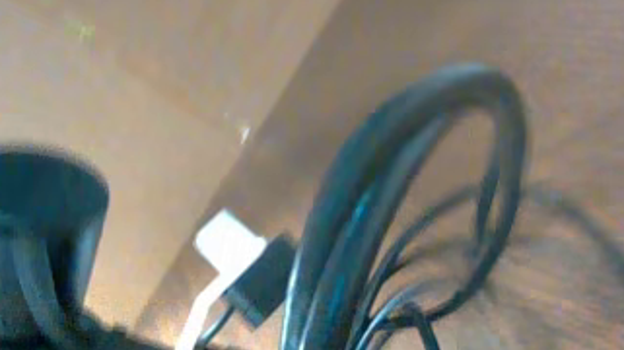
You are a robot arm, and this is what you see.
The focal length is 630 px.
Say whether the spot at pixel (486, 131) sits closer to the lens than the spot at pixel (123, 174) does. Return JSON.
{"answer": true}
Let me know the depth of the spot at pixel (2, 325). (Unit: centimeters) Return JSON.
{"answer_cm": 25.1}
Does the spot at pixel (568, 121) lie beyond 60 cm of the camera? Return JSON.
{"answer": false}
